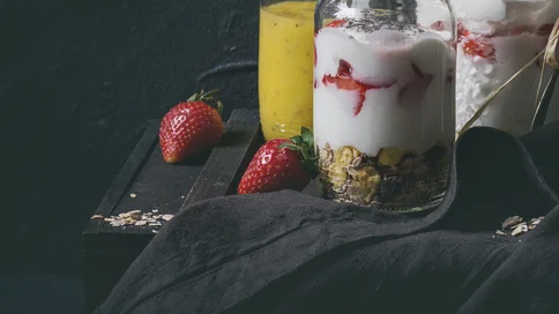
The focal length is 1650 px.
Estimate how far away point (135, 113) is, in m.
1.073
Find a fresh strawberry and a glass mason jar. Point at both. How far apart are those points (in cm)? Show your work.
Fresh strawberry: at (281, 165), depth ≈ 88.6 cm
Glass mason jar: at (385, 81), depth ≈ 84.4 cm
Difference across the image ≈ 7.1 cm
Depth difference = 88.6 - 84.4 = 4.2 cm
Total distance = √(difference across the image² + depth difference²) = √(7.1² + 4.2²) = 8.2 cm
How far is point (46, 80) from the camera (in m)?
1.066
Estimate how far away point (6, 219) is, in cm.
109.1
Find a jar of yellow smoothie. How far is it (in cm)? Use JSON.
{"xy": [299, 9], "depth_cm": 94.1}
